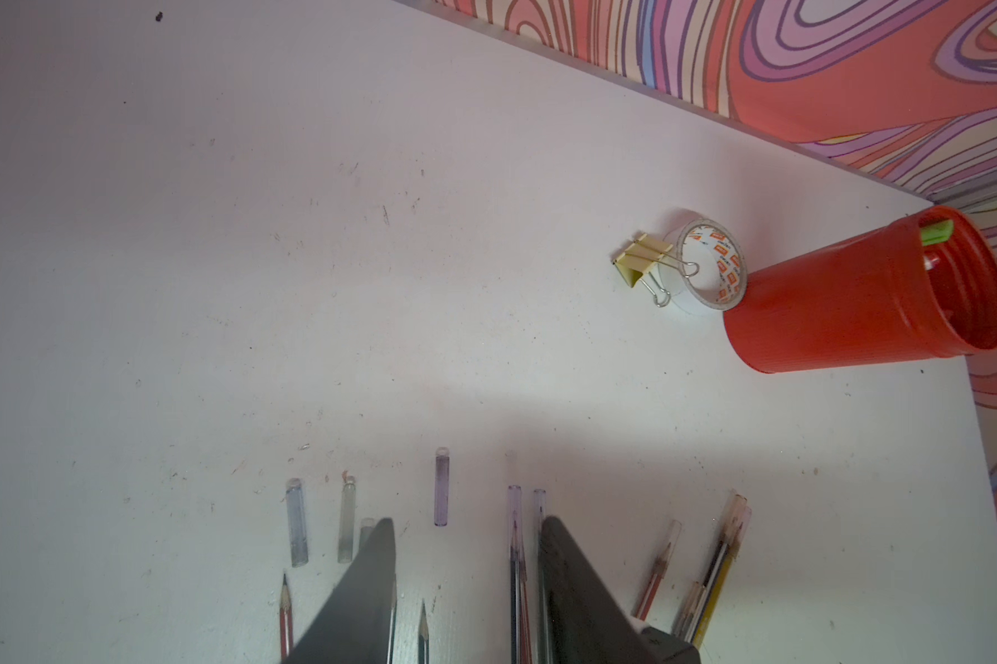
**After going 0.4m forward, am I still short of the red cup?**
no

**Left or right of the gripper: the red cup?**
right

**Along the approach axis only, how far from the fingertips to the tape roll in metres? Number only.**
0.350

